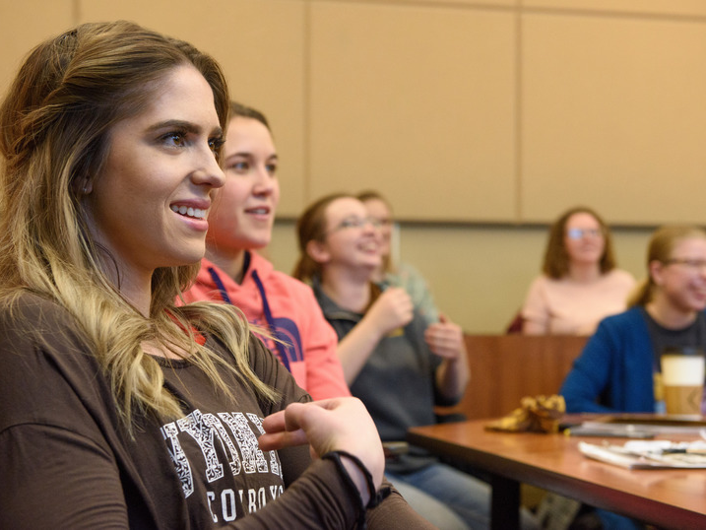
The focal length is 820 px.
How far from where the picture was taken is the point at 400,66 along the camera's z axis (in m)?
4.43

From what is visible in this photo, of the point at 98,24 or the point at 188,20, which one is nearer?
the point at 98,24

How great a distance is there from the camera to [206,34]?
4206mm

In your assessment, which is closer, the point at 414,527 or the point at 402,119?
the point at 414,527

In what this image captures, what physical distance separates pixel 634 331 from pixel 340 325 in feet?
3.15

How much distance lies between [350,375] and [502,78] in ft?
9.06

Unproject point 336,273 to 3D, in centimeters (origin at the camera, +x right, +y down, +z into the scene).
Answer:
(-5, 3, 257)

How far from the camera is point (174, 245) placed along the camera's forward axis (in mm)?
1036

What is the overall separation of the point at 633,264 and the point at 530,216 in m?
0.70

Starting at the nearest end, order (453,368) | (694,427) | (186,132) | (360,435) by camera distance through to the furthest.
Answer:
(360,435) → (186,132) → (694,427) → (453,368)

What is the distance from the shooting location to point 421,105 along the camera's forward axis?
14.6ft

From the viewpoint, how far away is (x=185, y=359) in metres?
1.04

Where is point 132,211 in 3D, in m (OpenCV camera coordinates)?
(-0.27, -0.07, 1.02)

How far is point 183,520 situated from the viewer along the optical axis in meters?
0.88

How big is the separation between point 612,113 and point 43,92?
4.14 metres

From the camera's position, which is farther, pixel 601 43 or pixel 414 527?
pixel 601 43

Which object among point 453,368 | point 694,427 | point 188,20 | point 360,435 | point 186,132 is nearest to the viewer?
point 360,435

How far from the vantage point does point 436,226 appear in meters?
4.53

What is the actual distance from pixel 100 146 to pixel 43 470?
0.41 metres

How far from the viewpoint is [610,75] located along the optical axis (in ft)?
15.3

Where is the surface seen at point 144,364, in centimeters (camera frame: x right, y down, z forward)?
(-24, 11, 95)

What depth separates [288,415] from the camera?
3.03 feet

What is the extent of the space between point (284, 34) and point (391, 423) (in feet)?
8.52
